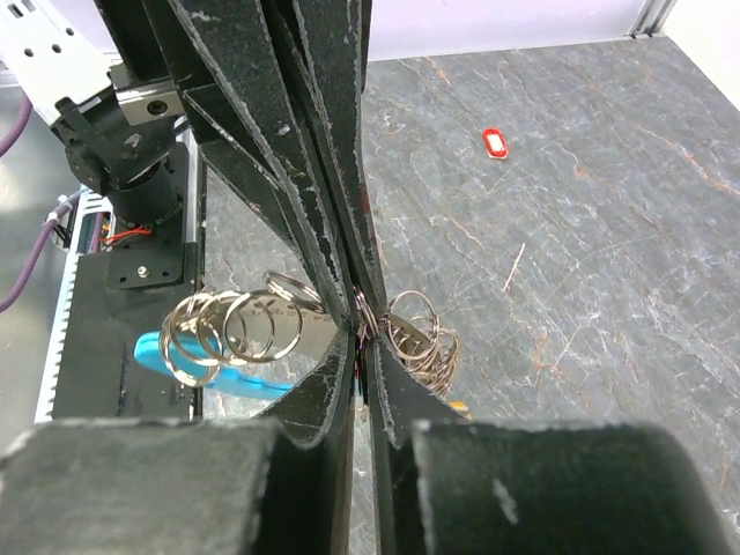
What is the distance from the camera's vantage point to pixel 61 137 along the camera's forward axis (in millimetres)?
368

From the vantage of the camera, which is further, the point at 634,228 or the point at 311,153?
the point at 634,228

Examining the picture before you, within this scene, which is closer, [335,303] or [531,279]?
[335,303]

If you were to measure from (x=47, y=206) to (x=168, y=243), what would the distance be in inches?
6.30

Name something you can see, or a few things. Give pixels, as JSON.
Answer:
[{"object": "blue strap", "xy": [156, 354]}]

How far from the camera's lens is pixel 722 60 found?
642 mm

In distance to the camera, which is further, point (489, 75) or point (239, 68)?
point (489, 75)

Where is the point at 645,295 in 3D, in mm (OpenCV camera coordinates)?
(276, 17, 445)

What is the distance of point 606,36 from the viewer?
0.76 meters

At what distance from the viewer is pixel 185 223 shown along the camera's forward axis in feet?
1.56

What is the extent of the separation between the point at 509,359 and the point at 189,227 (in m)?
0.35

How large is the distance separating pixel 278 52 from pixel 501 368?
0.36 meters

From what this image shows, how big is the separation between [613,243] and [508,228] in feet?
0.37

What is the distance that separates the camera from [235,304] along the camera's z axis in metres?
0.14

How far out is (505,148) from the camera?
0.55m

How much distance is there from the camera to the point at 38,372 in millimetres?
392

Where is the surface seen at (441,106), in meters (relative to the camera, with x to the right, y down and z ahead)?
(0.096, -0.226, 0.594)

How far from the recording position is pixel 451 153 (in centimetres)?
54.7
